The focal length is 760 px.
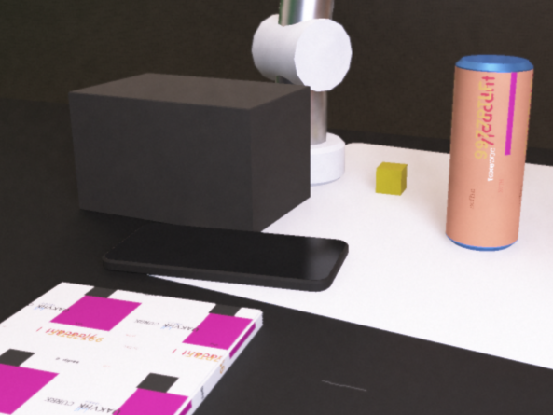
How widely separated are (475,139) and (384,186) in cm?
16.1

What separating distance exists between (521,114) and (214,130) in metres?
0.218

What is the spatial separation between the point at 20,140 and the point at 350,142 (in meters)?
0.369

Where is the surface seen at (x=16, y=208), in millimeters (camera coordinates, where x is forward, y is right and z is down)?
(647, -215, 1)

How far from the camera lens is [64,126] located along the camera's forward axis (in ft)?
3.078

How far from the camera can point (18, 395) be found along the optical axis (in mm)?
362

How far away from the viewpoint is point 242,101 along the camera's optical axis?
0.568 m

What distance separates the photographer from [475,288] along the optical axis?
1.578 feet

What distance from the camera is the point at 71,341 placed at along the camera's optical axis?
40.9cm

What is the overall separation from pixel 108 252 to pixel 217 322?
13.6 cm

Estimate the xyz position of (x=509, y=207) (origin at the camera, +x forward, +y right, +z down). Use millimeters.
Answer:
(527, 164, 0)

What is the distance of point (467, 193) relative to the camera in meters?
0.527

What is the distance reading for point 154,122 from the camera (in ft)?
1.905

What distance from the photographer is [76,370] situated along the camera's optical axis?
38.1 cm

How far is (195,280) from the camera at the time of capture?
502mm

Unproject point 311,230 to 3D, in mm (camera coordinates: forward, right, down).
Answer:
(585, 27, 18)
